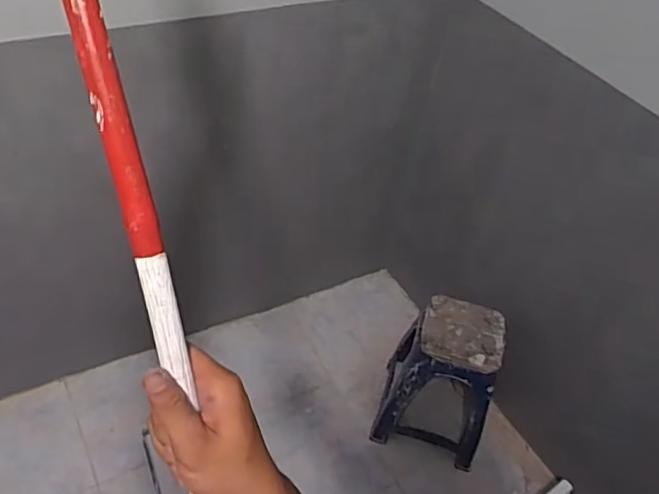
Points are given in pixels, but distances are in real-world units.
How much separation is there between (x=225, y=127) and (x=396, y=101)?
52.6 cm

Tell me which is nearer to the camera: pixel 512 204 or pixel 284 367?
pixel 512 204

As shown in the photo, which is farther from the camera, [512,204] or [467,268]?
[467,268]

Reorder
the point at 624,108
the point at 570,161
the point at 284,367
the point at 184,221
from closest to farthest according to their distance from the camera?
the point at 624,108 < the point at 570,161 < the point at 184,221 < the point at 284,367

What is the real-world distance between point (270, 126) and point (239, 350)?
0.787 meters

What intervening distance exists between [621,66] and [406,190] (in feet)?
2.805

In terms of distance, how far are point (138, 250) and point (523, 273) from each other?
1.664m

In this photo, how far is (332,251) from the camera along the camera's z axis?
7.164ft

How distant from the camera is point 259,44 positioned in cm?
160.4

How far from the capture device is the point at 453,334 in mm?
1622

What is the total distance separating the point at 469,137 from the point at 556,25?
1.530 ft

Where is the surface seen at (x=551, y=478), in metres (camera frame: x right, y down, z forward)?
(0.650, 0.679, 1.761)

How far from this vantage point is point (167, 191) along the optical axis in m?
1.700

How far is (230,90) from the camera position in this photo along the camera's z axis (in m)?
1.635

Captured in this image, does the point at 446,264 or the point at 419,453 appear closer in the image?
the point at 419,453

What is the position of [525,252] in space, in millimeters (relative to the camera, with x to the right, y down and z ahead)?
(606, 18, 1855)

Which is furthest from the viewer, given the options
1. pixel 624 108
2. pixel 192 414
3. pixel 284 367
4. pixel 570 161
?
pixel 284 367

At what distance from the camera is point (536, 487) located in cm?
176.4

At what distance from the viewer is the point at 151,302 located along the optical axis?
17.17 inches

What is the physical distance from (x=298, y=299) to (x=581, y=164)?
1.059 m

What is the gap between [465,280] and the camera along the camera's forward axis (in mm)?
2091

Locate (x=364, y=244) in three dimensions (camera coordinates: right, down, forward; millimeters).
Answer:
(126, -10, 2173)

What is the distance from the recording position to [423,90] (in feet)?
5.803
